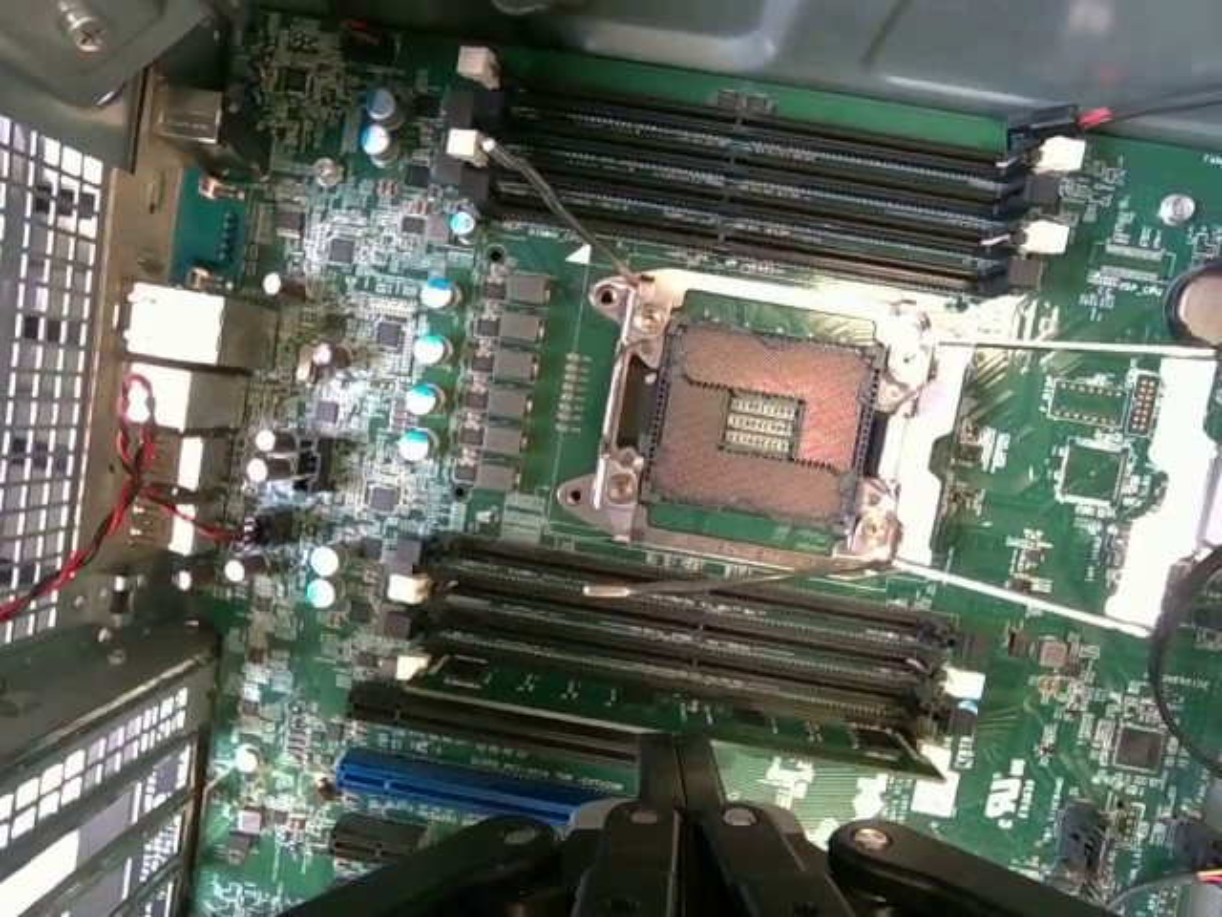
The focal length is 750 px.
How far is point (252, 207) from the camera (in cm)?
21.0
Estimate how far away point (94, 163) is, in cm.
16.9
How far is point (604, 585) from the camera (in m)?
0.211
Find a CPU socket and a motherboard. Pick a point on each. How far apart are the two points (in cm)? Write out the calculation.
CPU socket: at (791, 411), depth ≈ 20.7 cm
Motherboard: at (881, 344), depth ≈ 20.7 cm
Gap in the image plane ≈ 3.1 cm
Depth gap = 20.7 − 20.7 = 0.0 cm
Total distance = √(gap in the image plane² + depth gap²) = √(3.1² + 0.0²) = 3.1 cm
